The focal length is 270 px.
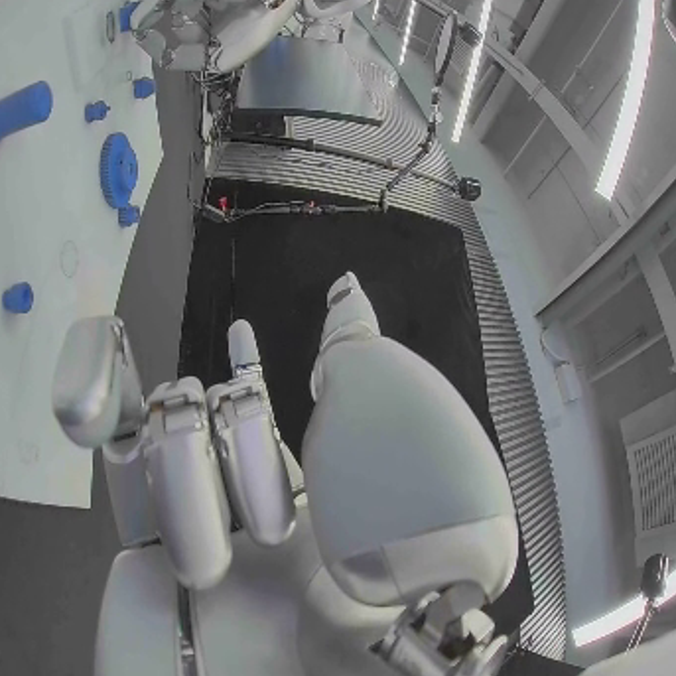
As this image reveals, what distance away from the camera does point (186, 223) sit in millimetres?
555

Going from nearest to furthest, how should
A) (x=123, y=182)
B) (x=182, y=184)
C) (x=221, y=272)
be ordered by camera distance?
(x=123, y=182) < (x=182, y=184) < (x=221, y=272)

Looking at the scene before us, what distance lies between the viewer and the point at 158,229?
36.6cm

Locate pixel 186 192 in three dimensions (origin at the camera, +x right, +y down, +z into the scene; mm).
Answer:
(-348, -275, 522)

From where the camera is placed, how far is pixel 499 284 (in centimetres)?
162.1

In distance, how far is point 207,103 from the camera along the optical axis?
22.91 inches

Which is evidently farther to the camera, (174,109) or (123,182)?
(174,109)

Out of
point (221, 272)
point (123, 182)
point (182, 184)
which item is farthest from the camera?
point (221, 272)

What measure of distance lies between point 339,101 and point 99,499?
795 mm

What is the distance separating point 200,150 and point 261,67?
11.02 inches

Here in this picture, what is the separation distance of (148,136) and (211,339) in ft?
2.169

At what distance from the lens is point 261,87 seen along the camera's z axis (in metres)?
0.563

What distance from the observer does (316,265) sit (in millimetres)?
1079

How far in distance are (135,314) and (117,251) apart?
0.089 metres

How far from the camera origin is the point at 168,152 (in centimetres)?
36.6

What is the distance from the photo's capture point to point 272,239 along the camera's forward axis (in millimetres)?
1065

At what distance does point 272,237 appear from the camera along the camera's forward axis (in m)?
1.067

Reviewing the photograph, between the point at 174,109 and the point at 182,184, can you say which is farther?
the point at 182,184

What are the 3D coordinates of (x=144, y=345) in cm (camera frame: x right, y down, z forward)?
(-28.5, 0.7, 33.0)

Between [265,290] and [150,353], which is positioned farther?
[265,290]

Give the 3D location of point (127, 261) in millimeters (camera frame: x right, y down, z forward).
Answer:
(-250, -76, 252)

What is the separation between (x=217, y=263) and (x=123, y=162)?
0.804m

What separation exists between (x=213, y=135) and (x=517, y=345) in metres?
1.830
